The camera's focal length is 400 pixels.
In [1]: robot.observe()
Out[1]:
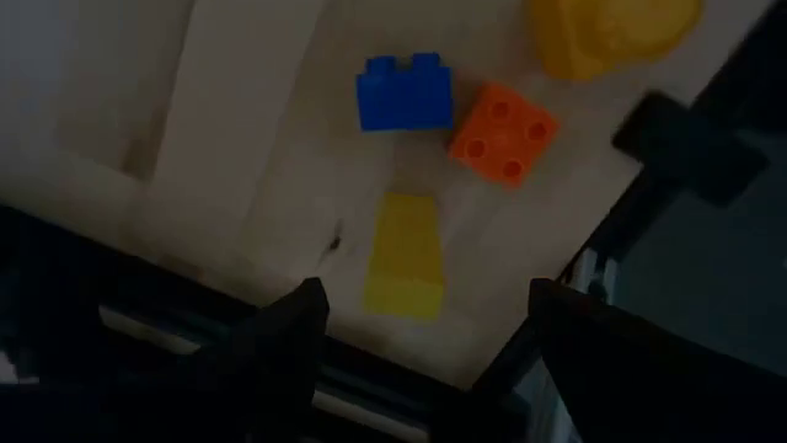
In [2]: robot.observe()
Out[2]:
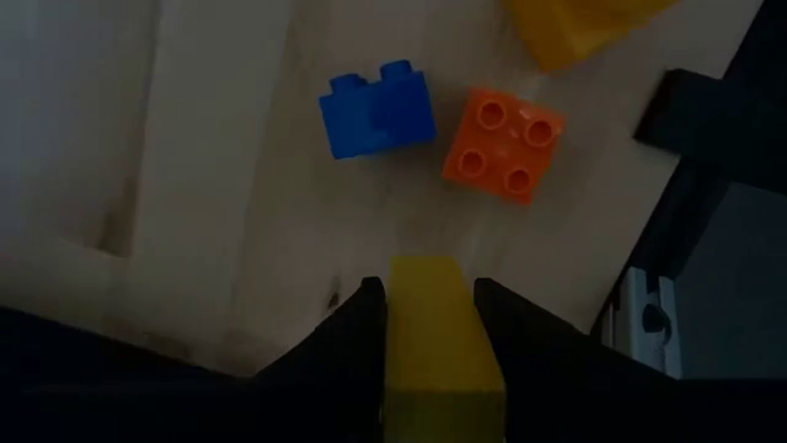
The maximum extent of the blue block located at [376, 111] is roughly 1.2 in.
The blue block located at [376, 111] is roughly 0.8 in across.
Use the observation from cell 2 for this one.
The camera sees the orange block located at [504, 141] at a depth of 4.9 in.
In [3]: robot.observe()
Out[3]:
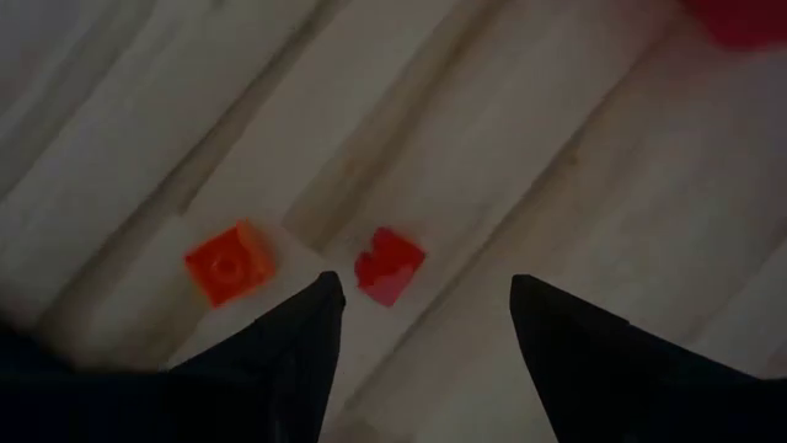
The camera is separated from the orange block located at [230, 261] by 7.5 in.
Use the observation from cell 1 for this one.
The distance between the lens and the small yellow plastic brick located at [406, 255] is 5.2 in.
